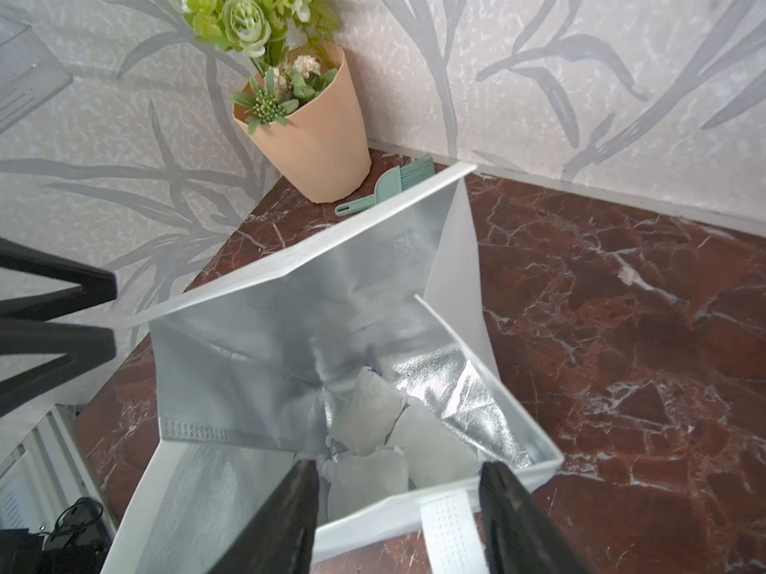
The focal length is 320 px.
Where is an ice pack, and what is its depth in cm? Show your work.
Location: (371, 417)
Edge pixels: (346, 402), (393, 429)
Size in pixels = sqrt((393 - 346)^2 + (429 - 402)^2) = 54 px
Actual size ≈ 6.6 cm
Distance = focal length * actual size / size in pixels = 320 * 6.6 / 54 = 39.1 cm
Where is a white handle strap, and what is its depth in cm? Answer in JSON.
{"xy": [450, 531], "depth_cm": 12.4}
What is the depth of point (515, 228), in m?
0.482
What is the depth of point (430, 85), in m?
0.528
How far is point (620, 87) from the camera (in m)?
0.385
